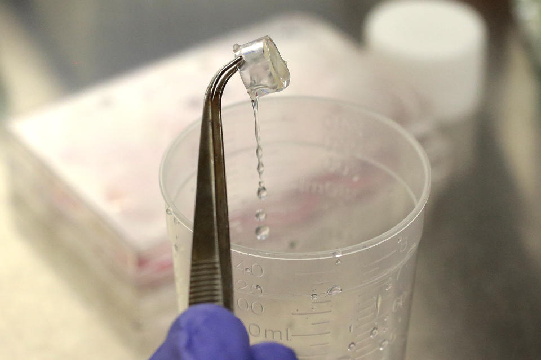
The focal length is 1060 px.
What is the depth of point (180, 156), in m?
0.28
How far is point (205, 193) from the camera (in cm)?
24.5
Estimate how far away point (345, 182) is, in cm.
32.3
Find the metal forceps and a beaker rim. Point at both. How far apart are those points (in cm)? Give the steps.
Metal forceps: at (212, 171), depth ≈ 24.4 cm
Beaker rim: at (321, 252), depth ≈ 25.1 cm
Offset across the image ≈ 3.2 cm
Depth offset = 25.1 − 24.4 = 0.7 cm
Straight-line distance = √(offset across the image² + depth offset²) = √(3.2² + 0.7²) = 3.3 cm
